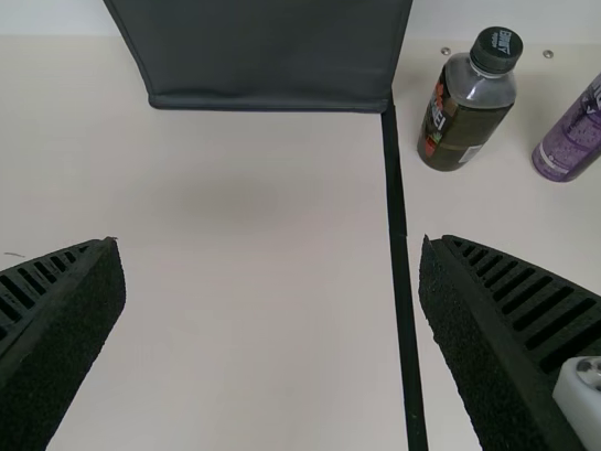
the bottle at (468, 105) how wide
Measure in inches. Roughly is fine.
3 in
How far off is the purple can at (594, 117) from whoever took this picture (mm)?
416 mm
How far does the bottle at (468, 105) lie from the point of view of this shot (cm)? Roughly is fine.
40 cm
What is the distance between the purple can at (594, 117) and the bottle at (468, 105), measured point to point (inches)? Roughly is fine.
5 in
